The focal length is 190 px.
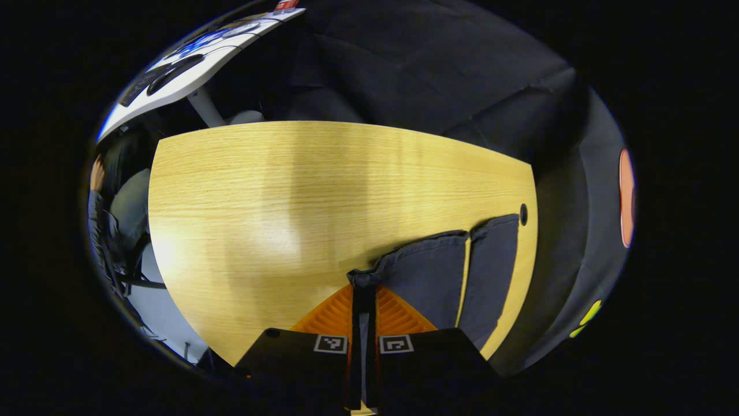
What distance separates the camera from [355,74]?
45.7 centimetres

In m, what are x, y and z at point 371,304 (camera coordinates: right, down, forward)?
(0.002, 0.073, 0.113)

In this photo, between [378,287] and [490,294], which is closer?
[378,287]

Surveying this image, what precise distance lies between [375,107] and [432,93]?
0.771ft

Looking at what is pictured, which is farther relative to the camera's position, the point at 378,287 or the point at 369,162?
the point at 369,162

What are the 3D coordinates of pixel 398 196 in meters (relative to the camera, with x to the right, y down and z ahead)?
(0.032, -0.018, 0.193)

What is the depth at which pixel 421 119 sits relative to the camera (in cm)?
57.4

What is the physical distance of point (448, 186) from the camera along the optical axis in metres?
0.217

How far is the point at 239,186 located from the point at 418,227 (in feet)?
0.632

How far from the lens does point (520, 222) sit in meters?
0.303

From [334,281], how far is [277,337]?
110 mm

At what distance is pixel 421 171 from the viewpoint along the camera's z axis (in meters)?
0.204

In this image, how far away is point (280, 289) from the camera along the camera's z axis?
15.1cm

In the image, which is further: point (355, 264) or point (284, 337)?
point (355, 264)

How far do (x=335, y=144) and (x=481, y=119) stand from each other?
1.952 ft

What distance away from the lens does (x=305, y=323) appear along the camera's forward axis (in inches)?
3.34

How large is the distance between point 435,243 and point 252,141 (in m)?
0.234

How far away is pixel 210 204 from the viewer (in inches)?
5.08

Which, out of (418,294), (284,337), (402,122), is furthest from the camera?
(402,122)

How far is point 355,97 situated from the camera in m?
0.591

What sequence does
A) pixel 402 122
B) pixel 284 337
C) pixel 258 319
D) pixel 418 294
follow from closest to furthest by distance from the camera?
pixel 284 337 < pixel 258 319 < pixel 418 294 < pixel 402 122

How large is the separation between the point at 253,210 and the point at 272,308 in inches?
4.53

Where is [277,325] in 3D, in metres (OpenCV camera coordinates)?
(-0.098, 0.140, 0.146)
